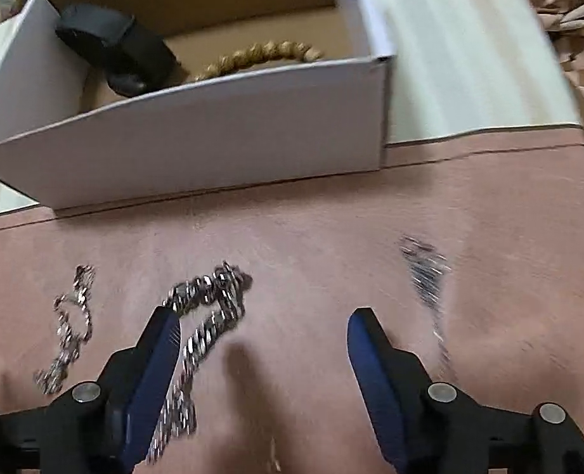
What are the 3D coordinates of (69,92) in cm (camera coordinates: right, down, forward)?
(-13.4, -8.7, 19.7)

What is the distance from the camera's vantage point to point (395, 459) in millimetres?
73

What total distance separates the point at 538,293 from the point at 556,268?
15mm

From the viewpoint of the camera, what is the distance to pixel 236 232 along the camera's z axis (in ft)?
0.552

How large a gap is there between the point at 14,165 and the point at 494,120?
0.725 ft

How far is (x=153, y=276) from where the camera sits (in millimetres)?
168

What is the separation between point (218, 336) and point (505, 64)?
0.644ft

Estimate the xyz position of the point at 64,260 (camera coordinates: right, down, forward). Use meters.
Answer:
(-0.117, 0.014, 0.178)

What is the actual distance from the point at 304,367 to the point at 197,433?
0.053 meters

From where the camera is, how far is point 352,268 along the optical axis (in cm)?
15.5

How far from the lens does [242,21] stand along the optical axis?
0.208m

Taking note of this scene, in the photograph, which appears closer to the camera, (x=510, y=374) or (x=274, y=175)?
(x=510, y=374)

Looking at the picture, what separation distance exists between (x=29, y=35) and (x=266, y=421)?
0.227 meters

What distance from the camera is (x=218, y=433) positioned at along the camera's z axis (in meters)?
0.142

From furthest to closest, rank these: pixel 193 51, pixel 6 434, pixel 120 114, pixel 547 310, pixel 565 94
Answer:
pixel 193 51 > pixel 565 94 > pixel 547 310 > pixel 120 114 > pixel 6 434

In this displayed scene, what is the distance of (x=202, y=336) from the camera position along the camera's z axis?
156 mm

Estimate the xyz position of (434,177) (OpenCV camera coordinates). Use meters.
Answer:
(0.062, -0.025, 0.161)

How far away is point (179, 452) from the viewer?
0.141m

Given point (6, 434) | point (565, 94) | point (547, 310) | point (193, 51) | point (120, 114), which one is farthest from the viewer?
point (193, 51)

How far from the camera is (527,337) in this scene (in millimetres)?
134

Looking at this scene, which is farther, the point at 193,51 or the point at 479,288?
the point at 193,51

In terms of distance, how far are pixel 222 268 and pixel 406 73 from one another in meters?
0.131
